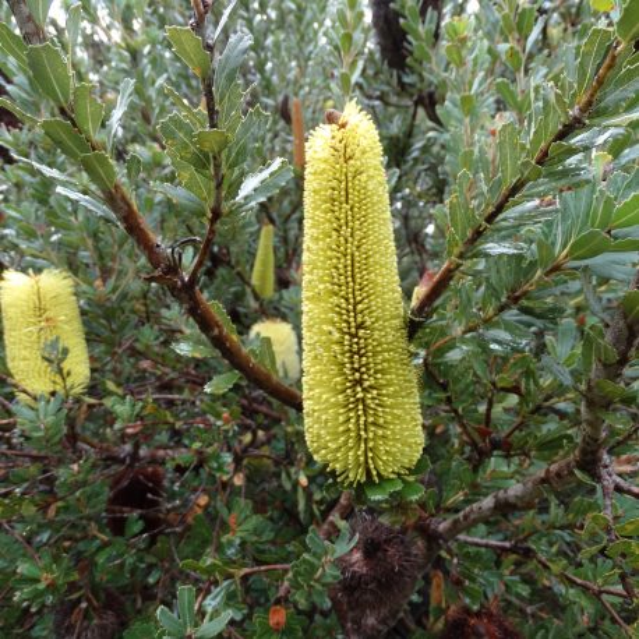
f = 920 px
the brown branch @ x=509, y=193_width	0.7 cm.
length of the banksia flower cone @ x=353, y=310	21.7 cm.
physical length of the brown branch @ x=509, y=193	19.8 cm.
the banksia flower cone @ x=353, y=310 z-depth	52.9 cm.
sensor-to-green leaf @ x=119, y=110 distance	49.5 cm.
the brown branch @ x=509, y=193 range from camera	48.4 cm.
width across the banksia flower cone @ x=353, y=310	5.7 cm.
